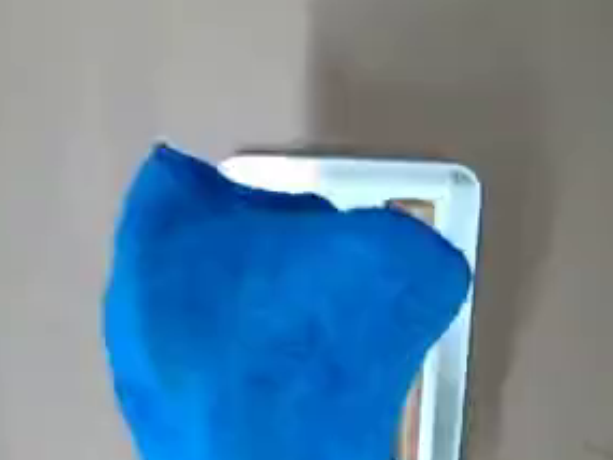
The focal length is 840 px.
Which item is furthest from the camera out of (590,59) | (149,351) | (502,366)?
(502,366)

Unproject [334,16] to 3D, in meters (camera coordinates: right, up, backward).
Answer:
(0.011, 0.086, -0.344)

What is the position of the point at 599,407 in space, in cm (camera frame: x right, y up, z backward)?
(12.5, -7.6, -35.6)

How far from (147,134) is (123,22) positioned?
47 millimetres

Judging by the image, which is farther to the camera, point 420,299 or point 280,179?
point 280,179

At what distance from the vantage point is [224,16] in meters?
0.35

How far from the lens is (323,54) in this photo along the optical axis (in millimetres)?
347

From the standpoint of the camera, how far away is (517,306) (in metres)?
0.35

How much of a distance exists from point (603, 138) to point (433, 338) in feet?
0.55

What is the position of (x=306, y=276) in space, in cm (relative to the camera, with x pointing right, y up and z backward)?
(0.0, -1.1, -20.0)

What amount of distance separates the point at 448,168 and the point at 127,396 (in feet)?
0.60

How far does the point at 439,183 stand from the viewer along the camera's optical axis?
13.50 inches

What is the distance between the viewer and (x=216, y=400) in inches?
7.86

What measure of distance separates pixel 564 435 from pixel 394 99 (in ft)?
0.53

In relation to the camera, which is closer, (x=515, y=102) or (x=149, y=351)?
(x=149, y=351)

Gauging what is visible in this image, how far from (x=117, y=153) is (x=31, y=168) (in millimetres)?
41

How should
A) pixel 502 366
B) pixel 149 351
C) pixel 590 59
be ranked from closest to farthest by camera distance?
pixel 149 351, pixel 590 59, pixel 502 366

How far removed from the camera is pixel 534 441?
0.36m

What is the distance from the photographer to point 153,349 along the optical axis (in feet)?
0.66

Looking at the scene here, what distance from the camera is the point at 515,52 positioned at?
337mm

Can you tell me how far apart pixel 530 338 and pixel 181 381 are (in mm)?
199

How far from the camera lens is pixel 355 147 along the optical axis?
1.151 ft
